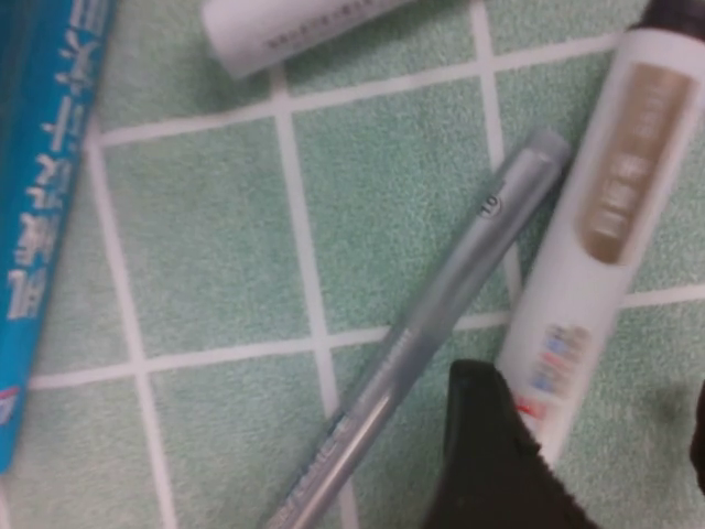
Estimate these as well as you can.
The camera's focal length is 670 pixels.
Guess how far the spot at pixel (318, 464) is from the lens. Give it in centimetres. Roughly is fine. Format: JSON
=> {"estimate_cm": 13}
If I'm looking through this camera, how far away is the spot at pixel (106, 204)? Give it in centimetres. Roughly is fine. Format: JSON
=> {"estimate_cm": 13}
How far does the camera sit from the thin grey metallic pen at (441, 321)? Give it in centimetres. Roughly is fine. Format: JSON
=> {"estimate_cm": 12}
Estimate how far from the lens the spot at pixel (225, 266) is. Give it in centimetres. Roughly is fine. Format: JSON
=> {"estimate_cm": 12}
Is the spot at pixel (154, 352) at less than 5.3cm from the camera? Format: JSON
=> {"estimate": false}
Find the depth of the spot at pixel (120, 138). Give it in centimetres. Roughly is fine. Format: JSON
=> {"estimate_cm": 13}
